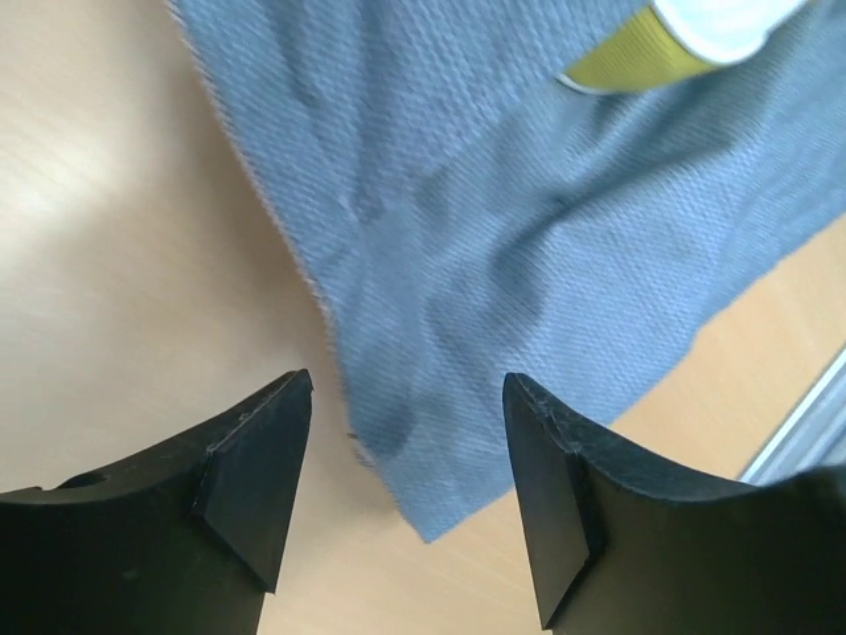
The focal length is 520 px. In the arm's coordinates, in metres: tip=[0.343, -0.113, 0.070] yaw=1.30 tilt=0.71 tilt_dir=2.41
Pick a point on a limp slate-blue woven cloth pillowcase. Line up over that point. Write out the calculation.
Limp slate-blue woven cloth pillowcase: at (489, 221)
Where the gripper would land: (382, 355)
Error right in the image ≈ 0.049 m
Error up in the image ≈ 0.042 m
Image right, in the arm's axes = (cos(yaw), sin(yaw)) = (cos(1.30), sin(1.30)) = (0.267, 0.964)
Image up, in the arm's axes = (-sin(yaw), cos(yaw)) = (-0.964, 0.267)
Move = error right × image right + error up × image up = 0.049 × (0.267, 0.964) + 0.042 × (-0.964, 0.267) = (-0.027, 0.058) m
New position = tip + move = (0.343, -0.113) + (-0.027, 0.058) = (0.316, -0.055) m
Distance to move = √((-0.027)² + 0.058²) = 0.064 m
Already lined up (within 0.02 m)? 0.064 ≥ 0.02, so no
